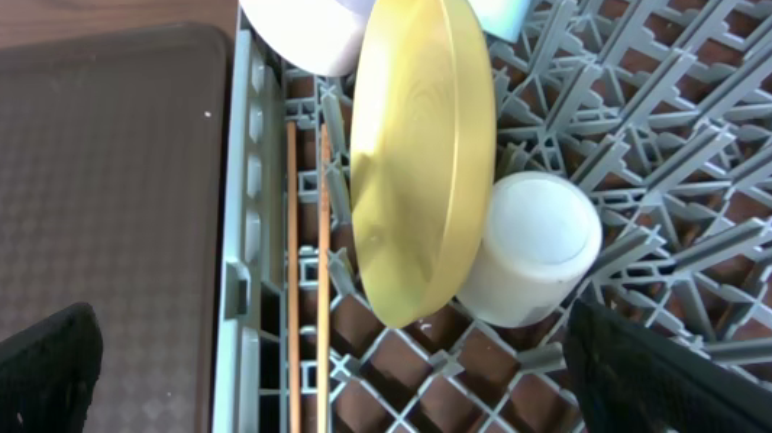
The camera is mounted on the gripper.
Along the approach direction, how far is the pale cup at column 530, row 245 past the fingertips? 11.7cm
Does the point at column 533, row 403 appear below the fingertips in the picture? yes
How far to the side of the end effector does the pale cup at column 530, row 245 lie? right by 9.8cm
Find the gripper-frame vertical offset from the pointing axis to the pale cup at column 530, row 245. down by 5.4cm
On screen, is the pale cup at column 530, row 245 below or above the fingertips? above
